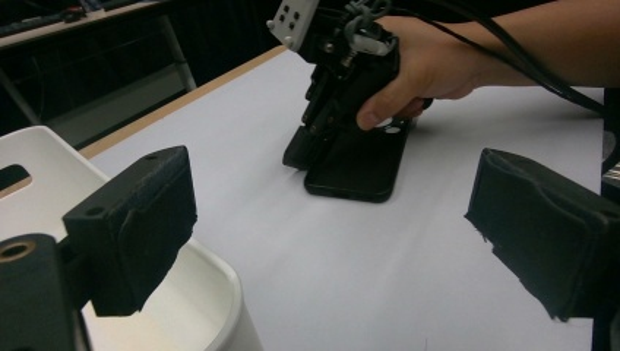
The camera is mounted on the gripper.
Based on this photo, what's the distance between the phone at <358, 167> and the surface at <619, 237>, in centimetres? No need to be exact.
23 cm
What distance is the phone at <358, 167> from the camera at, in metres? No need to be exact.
0.29 m
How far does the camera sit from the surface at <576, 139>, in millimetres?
282 mm
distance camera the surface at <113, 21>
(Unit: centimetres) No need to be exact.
102 cm
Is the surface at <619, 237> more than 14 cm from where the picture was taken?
Nope
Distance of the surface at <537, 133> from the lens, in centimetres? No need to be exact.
30 cm
